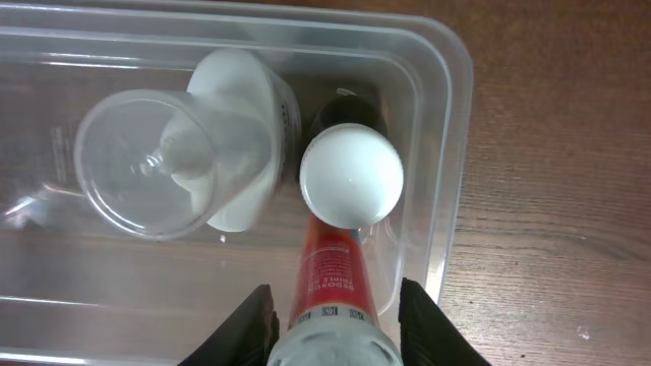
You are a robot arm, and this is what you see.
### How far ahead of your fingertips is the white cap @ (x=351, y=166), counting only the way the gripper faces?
Approximately 14 millimetres

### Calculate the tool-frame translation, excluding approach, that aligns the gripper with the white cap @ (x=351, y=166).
Right: 8 millimetres and up: 37 millimetres

